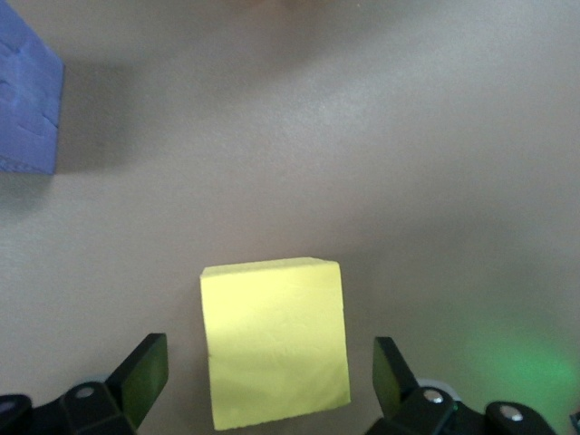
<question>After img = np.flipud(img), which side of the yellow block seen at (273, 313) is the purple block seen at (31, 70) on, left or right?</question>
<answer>left</answer>
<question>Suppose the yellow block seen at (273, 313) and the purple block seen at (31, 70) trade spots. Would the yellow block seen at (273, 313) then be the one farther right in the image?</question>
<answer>no</answer>
